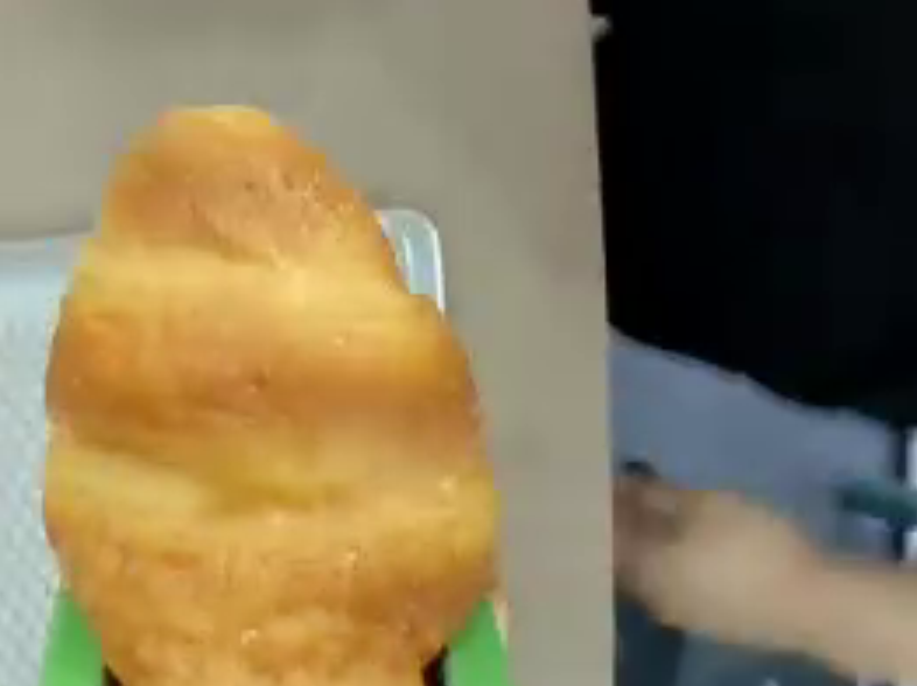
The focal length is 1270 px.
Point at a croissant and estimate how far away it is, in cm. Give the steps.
Position in the image: (264, 470)
Edges: (78, 605), (474, 605)
Size in pixels = 474 - 78 = 396 px
Actual size ≈ 4.1 cm
Distance = focal length · actual size / size in pixels = 1270 · 4.1 / 396 = 13.1 cm
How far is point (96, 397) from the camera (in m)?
0.13
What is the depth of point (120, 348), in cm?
12.4
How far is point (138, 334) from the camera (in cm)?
12.4
